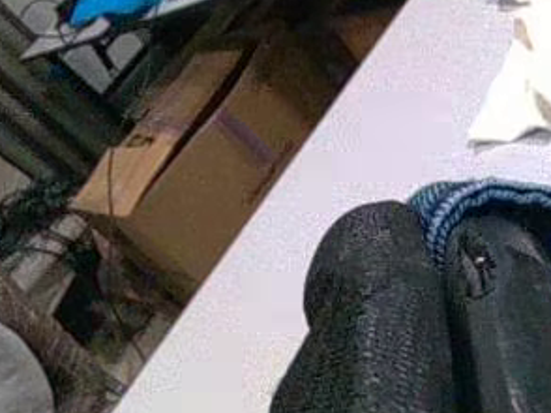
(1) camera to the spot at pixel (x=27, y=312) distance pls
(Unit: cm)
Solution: 117.5 centimetres or so.
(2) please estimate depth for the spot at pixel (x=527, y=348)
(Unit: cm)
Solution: 6.3 centimetres.
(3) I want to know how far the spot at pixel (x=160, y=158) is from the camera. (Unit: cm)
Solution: I'd estimate 128.5 centimetres.
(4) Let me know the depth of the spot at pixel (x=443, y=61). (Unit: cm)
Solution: Looks like 58.3 centimetres.
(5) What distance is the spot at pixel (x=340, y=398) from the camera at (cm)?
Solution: It's about 6.1 centimetres away.
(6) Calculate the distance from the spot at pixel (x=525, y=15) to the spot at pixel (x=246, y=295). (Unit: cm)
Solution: 28.0 centimetres or so.
